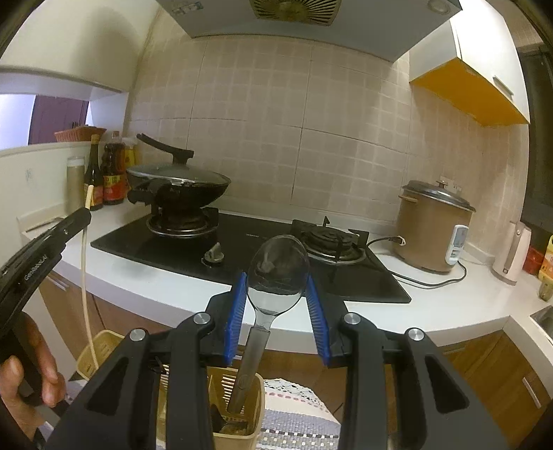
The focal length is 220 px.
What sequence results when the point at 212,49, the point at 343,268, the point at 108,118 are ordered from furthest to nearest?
1. the point at 108,118
2. the point at 212,49
3. the point at 343,268

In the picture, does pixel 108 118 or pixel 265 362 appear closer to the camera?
pixel 265 362

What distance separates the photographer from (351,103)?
0.721 m

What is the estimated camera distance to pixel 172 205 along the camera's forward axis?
0.496 metres

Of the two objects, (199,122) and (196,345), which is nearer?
(196,345)

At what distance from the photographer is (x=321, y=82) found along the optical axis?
70.4 cm

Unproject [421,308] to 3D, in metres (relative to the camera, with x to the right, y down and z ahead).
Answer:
(0.296, 0.172, 0.348)

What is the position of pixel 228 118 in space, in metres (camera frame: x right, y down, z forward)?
(-0.189, -0.415, 0.765)

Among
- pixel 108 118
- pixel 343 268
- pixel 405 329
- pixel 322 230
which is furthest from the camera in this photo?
pixel 108 118

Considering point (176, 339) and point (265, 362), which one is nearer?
point (176, 339)

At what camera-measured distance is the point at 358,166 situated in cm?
79.4

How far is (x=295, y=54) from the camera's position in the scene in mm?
671

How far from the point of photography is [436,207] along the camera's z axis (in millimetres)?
492

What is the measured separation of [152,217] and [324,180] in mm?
628

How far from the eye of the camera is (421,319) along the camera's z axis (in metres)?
0.316

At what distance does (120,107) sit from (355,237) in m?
1.139

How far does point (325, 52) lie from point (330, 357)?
3.185ft

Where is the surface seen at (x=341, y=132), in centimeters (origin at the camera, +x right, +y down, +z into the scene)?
(25.2, -35.8, 75.9)

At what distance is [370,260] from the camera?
0.545 metres

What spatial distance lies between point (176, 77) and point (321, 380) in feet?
3.774

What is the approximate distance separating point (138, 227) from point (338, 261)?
1.771ft

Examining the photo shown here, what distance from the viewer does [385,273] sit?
0.479 m

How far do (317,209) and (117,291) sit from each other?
732mm
